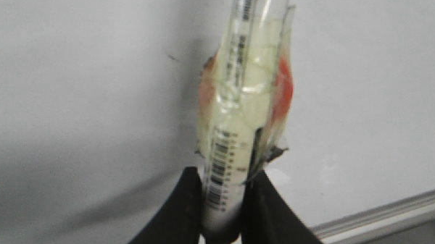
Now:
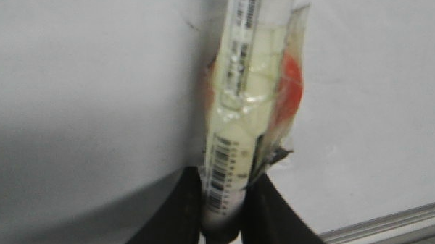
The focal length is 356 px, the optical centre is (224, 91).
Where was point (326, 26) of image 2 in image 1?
[301, 44]
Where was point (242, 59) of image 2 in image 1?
moved
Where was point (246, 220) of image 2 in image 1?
on the gripper
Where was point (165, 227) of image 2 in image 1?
on the gripper
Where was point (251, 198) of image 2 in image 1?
on the gripper
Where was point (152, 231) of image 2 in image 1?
on the gripper
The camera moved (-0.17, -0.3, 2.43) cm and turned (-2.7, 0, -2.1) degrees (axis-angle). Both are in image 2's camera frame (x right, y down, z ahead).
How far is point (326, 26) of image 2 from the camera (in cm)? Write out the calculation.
Match in image 1: (301, 44)
Lens distortion: small
Without the rotation = (301, 44) rotated by (2.7, 0, 2.1) degrees = (304, 30)
Parallax in x = 304 - 326 = -22 px
Pixels from centre = 304 - 224 = 80 px
Depth = (focal length * move right - pixels from centre * move ahead) / parallax = (356 * (-0.17) - 80 * 2.43) / (-22) = (-60.52 - 194.4) / (-22) = -254.92 / (-22) = 11.6 cm
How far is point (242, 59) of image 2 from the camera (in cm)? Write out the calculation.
Match in image 1: it moved, so can't triangulate
Depth by eye: about 8.4 cm
